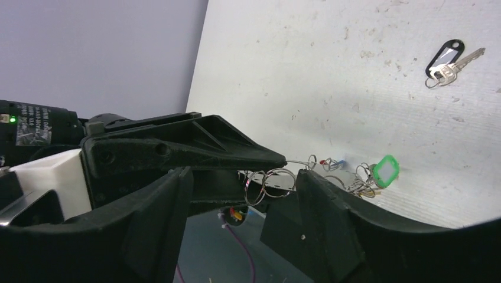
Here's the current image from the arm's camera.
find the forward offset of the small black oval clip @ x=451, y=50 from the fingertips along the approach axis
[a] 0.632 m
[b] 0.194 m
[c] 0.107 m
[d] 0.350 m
[b] 0.194 m
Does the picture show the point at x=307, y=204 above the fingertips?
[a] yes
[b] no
[b] no
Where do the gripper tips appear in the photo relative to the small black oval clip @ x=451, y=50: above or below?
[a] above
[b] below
[b] below
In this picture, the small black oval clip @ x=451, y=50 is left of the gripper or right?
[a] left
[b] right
[b] right
